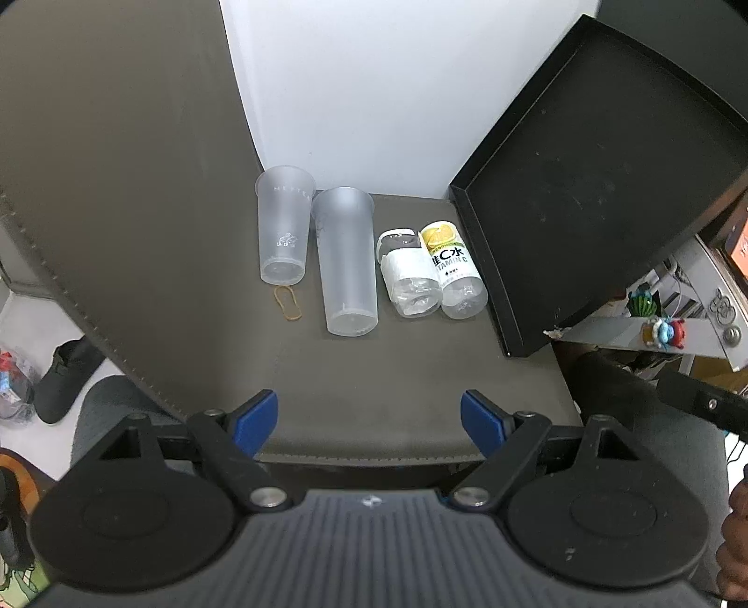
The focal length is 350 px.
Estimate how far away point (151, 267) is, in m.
0.207
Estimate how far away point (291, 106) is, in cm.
45.1
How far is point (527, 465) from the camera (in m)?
0.071
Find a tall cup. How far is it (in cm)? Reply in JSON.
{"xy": [341, 212], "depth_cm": 41.4}
